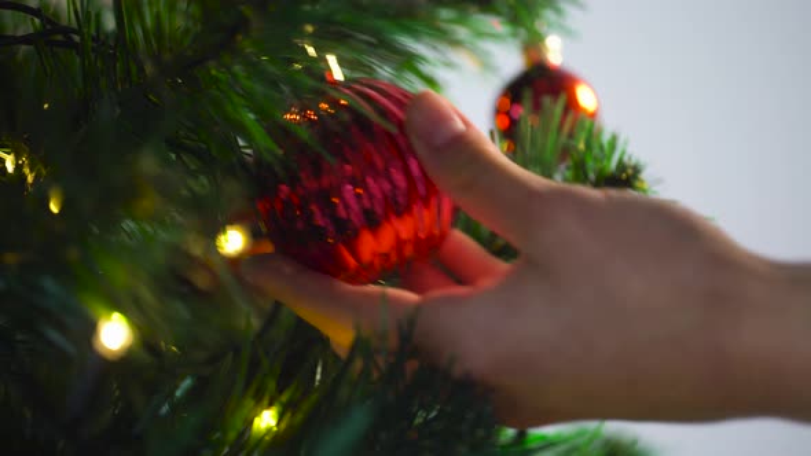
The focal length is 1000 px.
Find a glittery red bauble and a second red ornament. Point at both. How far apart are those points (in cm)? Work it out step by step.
Glittery red bauble: pixel (353, 187), depth ≈ 32.6 cm
Second red ornament: pixel (540, 92), depth ≈ 65.5 cm
Difference across the image ≈ 12.9 cm
Depth difference = 65.5 - 32.6 = 32.9 cm
Total distance = sqrt(difference across the image^2 + depth difference^2) = sqrt(12.9^2 + 32.9^2) = 35.3 cm
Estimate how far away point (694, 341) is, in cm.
30.5
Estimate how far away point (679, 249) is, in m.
0.310
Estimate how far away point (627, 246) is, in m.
0.312
